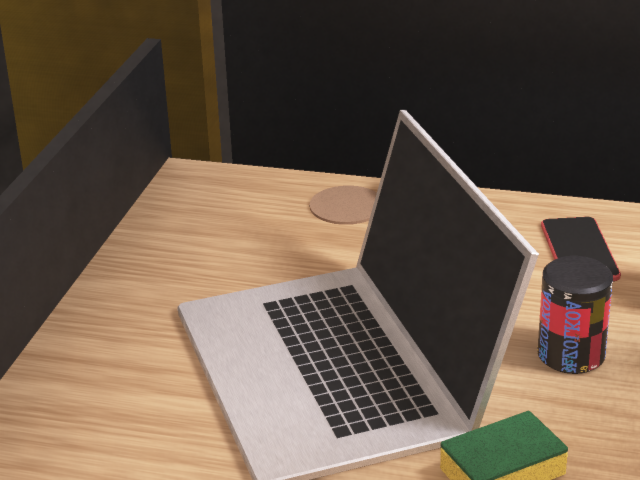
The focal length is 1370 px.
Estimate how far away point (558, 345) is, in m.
1.470
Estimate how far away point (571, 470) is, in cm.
135.1
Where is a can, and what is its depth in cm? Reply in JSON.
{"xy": [574, 314], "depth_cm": 144.3}
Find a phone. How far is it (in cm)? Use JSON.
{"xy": [579, 240], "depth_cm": 171.1}
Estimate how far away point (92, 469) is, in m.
1.373
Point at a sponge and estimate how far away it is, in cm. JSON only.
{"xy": [505, 452], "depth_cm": 132.4}
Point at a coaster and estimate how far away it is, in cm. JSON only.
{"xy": [343, 204], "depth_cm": 181.5}
